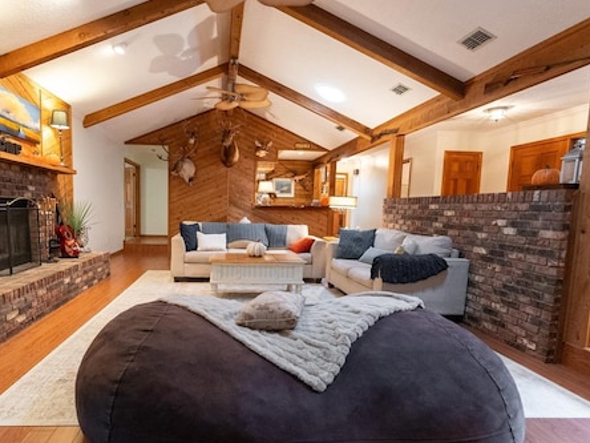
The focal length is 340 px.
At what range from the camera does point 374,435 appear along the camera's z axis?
126 centimetres

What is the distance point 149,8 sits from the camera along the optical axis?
11.3 ft

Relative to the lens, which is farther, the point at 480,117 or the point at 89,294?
the point at 480,117

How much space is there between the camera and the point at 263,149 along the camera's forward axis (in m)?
7.85

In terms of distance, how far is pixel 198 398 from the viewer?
120cm

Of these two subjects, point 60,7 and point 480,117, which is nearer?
point 60,7

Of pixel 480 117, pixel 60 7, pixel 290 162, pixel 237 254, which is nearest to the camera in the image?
pixel 60 7

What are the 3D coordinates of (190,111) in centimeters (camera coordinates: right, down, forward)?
(-227, -233, 722)

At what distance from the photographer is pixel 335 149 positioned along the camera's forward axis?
778 cm

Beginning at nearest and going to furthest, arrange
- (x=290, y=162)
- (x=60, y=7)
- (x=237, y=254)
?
(x=60, y=7) < (x=237, y=254) < (x=290, y=162)

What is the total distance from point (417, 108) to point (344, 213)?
4790mm

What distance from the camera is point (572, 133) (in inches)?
210

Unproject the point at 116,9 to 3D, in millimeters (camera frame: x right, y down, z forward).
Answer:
(-1795, -2093, 3324)

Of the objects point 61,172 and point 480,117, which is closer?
point 61,172

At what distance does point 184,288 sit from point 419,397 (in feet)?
11.6

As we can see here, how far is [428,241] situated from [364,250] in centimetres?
102

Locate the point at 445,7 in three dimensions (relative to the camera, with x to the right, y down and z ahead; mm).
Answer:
(1165, -1702, 3109)

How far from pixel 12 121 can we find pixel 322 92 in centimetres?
414

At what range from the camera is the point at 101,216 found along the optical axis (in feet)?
19.9

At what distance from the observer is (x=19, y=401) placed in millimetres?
1636

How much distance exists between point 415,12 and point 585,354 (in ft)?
9.69

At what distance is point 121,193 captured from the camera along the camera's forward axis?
7.21 m

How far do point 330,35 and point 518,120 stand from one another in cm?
354
